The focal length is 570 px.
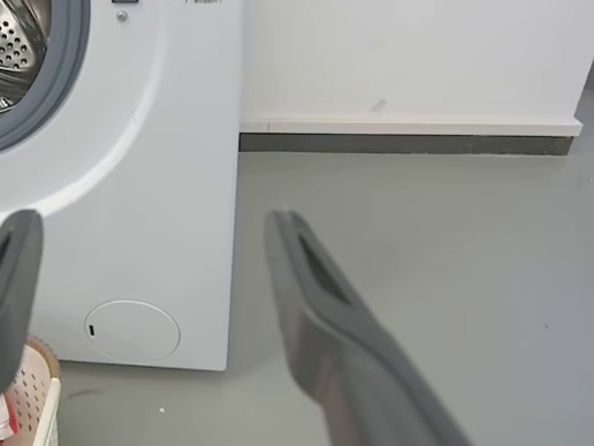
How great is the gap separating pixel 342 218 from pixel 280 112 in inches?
10.07

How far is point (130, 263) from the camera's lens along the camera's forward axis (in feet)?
1.919

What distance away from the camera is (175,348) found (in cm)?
67.0

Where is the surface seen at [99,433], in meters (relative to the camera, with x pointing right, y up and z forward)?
(-0.226, -0.246, 0.636)

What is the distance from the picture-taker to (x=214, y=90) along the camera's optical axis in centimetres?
47.7

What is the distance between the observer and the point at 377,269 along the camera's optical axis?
3.084 feet

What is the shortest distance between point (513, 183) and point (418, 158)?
172 millimetres

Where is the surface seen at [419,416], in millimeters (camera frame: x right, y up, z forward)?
(14, -24, 77)

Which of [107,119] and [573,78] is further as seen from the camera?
[573,78]

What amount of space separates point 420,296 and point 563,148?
565mm

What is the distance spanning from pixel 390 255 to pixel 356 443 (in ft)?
2.951

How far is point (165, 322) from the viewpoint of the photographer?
64.2cm

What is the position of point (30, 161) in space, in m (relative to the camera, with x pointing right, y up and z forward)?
(-0.260, 0.060, 0.517)

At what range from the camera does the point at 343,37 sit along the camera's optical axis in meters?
1.071

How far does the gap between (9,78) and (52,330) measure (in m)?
0.425

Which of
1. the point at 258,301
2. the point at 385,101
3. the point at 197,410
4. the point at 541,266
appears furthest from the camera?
the point at 385,101

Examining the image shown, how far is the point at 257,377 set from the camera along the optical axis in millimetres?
738

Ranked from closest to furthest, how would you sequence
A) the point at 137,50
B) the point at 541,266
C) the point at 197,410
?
the point at 137,50, the point at 197,410, the point at 541,266

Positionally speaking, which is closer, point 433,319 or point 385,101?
point 433,319

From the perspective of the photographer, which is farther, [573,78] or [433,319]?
[573,78]

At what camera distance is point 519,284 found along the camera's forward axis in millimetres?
946

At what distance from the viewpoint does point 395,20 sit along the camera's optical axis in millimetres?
1068

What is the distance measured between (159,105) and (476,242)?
68.3 centimetres
